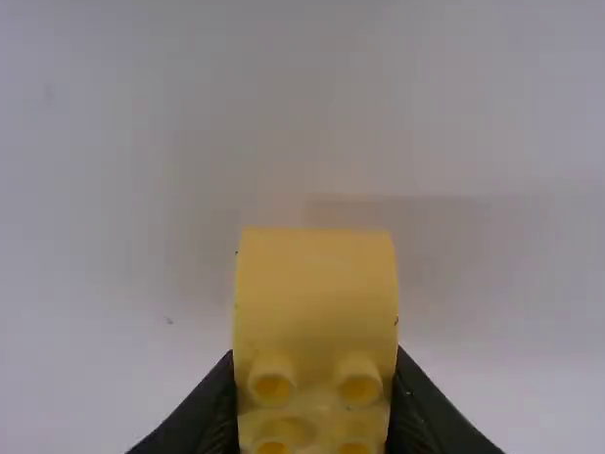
Give me the depth of the yellow block at column 314, row 294. (Unit: mm) No need to be exact. Use a full sentence.
In camera coordinates, the yellow block at column 314, row 294 has a depth of 72 mm.
Q: distance between the yellow block at column 314, row 294 and the spot at pixel column 386, row 364? (Unit: mm) No need to be exact. Use a full sentence.
The vector from the yellow block at column 314, row 294 to the spot at pixel column 386, row 364 has a length of 20 mm.
what depth is the spot at pixel column 387, row 117 at
(Unit: mm) No need to be exact. Use a full sentence.
Along the camera's viewing axis, the spot at pixel column 387, row 117 is 87 mm out.
Can you tell me which is farther away, the spot at pixel column 455, row 405 or the spot at pixel column 548, row 197? Use a full sentence.
From the camera's viewpoint, the farther of the spot at pixel column 455, row 405 and the spot at pixel column 548, row 197 is the spot at pixel column 455, row 405.
So which is further, the spot at pixel column 410, row 161 or the spot at pixel column 593, row 305? Use a full sentence.
Of the spot at pixel column 410, row 161 and the spot at pixel column 593, row 305, the camera is farther from the spot at pixel column 593, row 305.
How far back from the lens is the spot at pixel column 531, row 266? (Unit: mm) No need to be exact. Use a full sentence.
Seen from the camera, the spot at pixel column 531, row 266 lies at a depth of 112 mm.
How far from the camera would you say the spot at pixel column 386, row 364 is? (Unit: mm) No need to be exact. Use a full sentence.
Relative to the camera, the spot at pixel column 386, row 364 sits at a depth of 74 mm.
